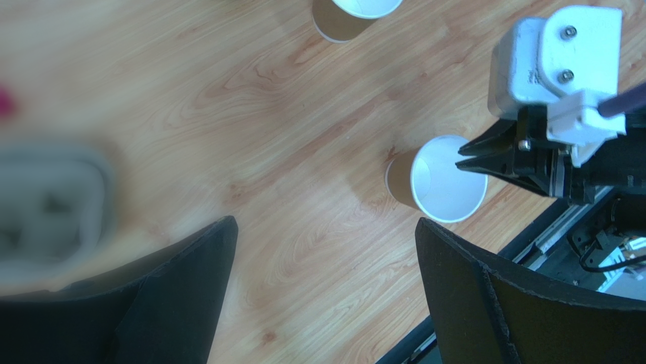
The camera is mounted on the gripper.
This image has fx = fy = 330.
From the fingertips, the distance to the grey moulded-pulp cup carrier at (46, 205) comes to 28.8 cm.
